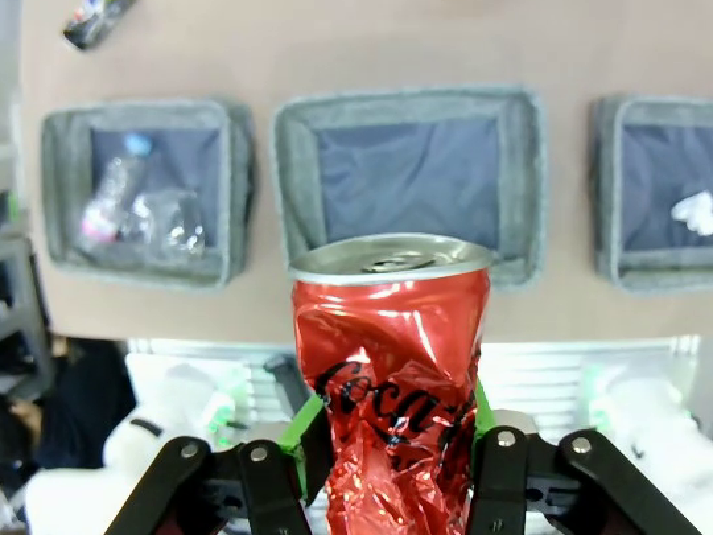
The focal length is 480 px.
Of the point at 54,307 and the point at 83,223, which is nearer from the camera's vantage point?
the point at 83,223

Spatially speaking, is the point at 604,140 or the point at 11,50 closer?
the point at 604,140

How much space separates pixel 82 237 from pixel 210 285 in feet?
0.83

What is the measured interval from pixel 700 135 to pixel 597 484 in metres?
0.60

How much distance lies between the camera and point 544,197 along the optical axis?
0.48 m

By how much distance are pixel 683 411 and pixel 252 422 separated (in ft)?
2.46

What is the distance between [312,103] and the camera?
50.2cm

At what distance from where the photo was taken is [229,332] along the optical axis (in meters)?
0.66

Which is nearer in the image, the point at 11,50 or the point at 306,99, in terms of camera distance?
the point at 306,99

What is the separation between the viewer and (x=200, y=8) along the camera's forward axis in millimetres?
539

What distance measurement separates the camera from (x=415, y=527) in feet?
0.41

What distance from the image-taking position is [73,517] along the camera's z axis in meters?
0.48

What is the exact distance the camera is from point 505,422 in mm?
116

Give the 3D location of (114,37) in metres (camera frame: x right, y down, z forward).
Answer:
(-0.341, -0.318, 0.560)

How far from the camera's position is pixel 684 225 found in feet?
1.73

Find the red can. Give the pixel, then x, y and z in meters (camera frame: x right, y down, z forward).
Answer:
(396, 386), at (0.011, 0.032, 0.127)

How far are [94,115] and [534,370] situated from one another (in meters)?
0.79

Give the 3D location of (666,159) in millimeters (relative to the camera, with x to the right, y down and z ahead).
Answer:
(389, -137, 509)
